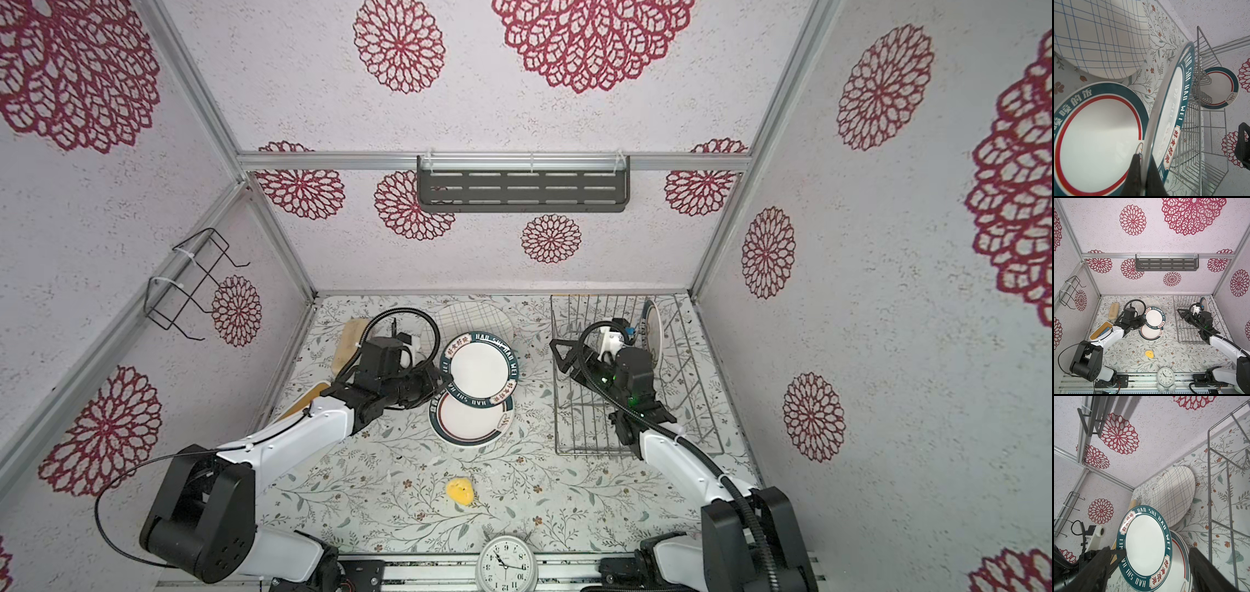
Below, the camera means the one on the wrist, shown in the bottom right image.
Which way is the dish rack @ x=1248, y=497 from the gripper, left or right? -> right
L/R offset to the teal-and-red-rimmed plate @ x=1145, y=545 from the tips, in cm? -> left by 1.2 centimeters
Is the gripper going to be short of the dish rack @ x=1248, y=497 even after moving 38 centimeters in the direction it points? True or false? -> false
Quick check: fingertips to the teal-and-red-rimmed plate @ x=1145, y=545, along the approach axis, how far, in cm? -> 12.5 centimeters
